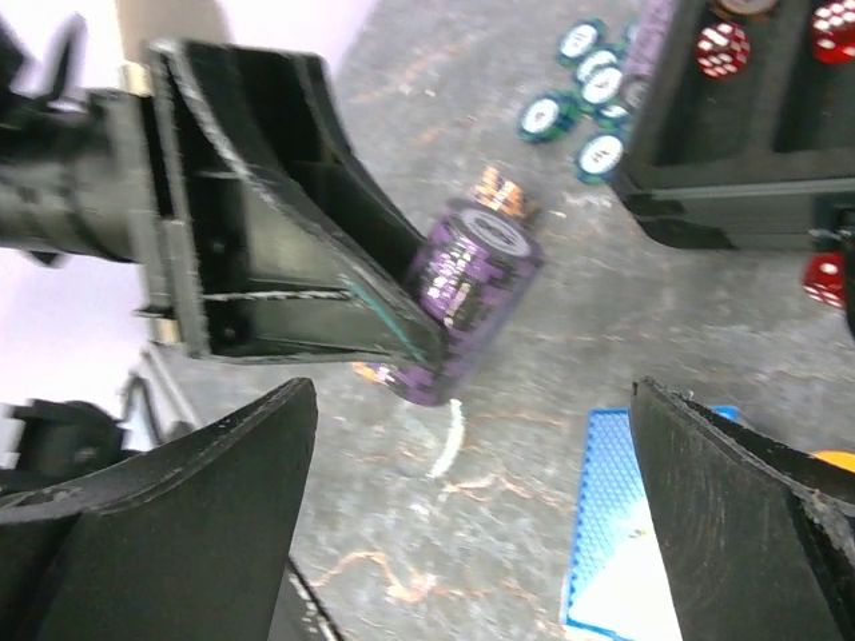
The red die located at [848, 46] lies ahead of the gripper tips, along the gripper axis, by 16 cm.
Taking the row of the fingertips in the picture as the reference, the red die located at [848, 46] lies above it.
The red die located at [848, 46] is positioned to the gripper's right.
